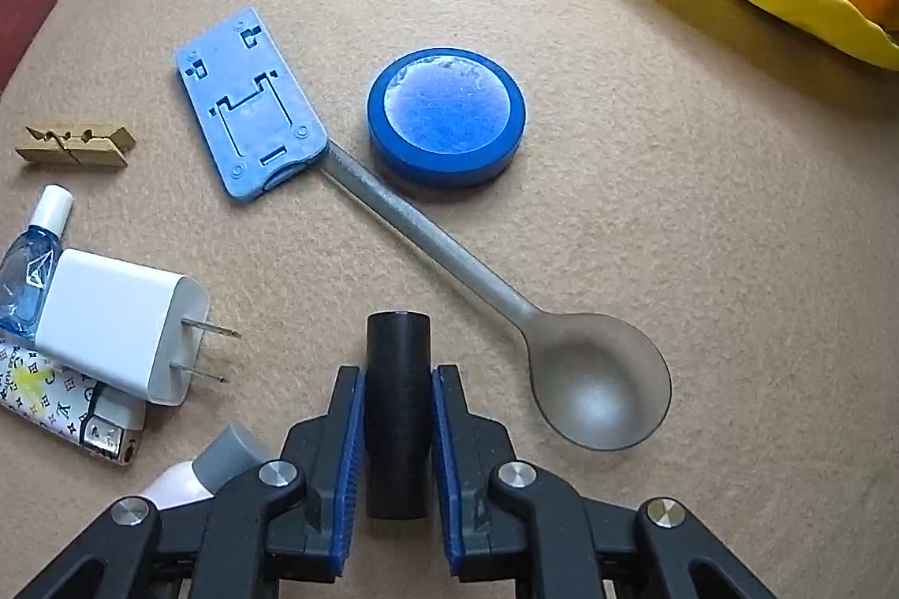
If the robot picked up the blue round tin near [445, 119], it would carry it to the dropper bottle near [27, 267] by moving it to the left in the frame.
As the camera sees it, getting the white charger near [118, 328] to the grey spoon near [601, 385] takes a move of 12.9 cm right, 1.5 cm down and 0.6 cm forward.
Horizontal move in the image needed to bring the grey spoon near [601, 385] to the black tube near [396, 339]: left.
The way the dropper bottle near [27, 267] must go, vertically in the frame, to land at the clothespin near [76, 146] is up.
